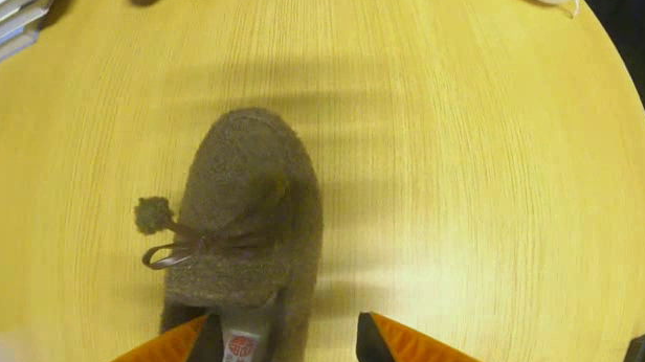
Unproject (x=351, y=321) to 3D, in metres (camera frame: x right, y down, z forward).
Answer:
(0.022, 0.113, 0.223)

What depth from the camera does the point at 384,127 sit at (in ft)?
0.84

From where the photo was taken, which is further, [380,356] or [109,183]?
[109,183]

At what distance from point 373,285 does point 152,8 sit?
38.3 centimetres

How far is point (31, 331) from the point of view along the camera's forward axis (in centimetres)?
22.1

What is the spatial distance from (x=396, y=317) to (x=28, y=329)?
1.176 ft

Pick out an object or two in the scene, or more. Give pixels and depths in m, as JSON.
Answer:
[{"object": "worktop", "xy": [482, 141], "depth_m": 0.252}, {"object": "brown shoe", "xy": [246, 236], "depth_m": 0.166}]

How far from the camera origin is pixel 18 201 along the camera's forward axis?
0.832 feet

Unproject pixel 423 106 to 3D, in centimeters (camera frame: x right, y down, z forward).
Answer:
(8.1, -6.8, 26.1)

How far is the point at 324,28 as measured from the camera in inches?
11.16

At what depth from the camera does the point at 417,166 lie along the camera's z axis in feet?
0.82

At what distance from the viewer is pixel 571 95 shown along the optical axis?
0.852ft

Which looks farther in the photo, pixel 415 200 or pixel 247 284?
pixel 415 200

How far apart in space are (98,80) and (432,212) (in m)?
0.34

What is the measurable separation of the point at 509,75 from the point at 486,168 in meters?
0.11

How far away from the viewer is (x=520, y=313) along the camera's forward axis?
217mm

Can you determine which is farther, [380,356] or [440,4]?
[440,4]

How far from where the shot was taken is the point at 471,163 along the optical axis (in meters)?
0.25
